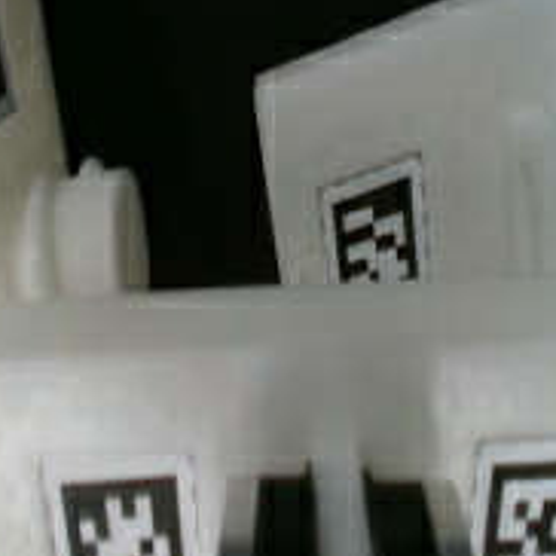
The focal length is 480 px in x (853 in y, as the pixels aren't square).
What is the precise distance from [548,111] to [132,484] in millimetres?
99

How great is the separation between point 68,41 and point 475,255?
4.26 inches

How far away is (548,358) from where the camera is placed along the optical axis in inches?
2.70

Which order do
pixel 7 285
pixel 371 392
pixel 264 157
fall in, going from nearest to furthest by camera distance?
pixel 371 392 < pixel 7 285 < pixel 264 157

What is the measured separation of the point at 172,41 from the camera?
12.4 cm

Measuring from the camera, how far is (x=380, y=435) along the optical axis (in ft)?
0.237

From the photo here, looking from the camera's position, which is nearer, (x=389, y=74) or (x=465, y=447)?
(x=465, y=447)

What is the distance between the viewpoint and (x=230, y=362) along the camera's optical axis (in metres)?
0.070

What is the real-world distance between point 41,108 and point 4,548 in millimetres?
65

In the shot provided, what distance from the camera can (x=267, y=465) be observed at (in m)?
0.074

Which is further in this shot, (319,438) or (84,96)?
(84,96)

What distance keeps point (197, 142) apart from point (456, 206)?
0.224ft

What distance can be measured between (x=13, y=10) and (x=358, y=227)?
0.086 meters

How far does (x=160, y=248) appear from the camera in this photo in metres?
0.137

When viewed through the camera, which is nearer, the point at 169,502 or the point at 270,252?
the point at 169,502

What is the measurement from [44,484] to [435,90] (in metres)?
0.093

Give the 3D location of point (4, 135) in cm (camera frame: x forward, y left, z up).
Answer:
(10.6, 5.8, 1.7)

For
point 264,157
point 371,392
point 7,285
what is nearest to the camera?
point 371,392

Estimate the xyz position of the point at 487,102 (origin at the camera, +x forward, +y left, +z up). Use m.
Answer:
(0.113, -0.050, 0.024)

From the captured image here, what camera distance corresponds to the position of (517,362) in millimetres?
69

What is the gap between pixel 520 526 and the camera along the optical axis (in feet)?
0.246

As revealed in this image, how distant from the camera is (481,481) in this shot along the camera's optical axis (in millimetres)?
73

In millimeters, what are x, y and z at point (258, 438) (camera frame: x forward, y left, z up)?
(73, 3, -14)
